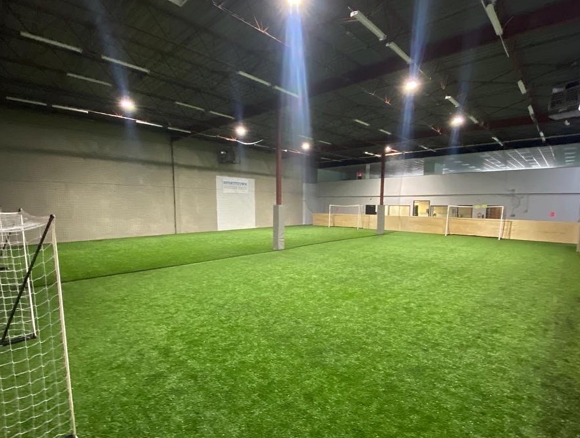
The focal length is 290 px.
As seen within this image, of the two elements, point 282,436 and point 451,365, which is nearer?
point 282,436

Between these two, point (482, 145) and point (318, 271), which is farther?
point (482, 145)

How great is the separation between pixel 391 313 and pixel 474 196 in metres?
15.2

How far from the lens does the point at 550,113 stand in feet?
23.5

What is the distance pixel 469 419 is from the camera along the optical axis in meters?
1.87

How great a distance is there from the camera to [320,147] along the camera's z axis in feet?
54.3

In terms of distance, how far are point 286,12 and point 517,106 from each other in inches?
350

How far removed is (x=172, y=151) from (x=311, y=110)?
289 inches

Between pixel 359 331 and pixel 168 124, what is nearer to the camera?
pixel 359 331

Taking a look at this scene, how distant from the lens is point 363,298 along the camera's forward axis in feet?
14.6

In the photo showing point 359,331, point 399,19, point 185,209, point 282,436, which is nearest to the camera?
point 282,436

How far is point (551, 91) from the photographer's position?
328 inches

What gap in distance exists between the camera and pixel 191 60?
7386 millimetres

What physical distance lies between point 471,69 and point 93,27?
860 centimetres

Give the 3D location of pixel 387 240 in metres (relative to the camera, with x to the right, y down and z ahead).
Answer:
(4.07, 0.90, 12.09)

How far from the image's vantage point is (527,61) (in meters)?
6.95

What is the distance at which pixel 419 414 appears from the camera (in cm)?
192

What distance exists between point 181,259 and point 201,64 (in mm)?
4931

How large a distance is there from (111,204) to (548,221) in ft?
62.0

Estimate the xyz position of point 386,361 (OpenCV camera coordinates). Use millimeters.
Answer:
(887, 1309, 2596)

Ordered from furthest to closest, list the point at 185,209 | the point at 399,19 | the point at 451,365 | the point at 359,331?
the point at 185,209, the point at 399,19, the point at 359,331, the point at 451,365

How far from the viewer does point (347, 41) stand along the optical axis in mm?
6400

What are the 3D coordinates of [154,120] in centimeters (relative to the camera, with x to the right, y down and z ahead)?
(-543, -391, 1225)
